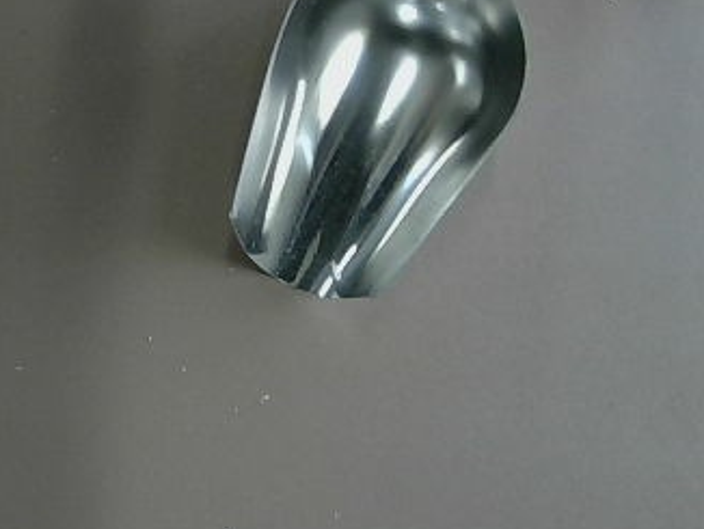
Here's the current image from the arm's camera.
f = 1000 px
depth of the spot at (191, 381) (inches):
16.2
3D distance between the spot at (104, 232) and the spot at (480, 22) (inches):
6.9
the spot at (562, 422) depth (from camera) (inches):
17.1
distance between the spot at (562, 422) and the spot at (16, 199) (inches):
9.6
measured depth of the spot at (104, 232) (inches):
16.0
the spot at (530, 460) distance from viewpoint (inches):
17.0
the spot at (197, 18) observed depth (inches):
16.2
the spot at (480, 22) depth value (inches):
15.5
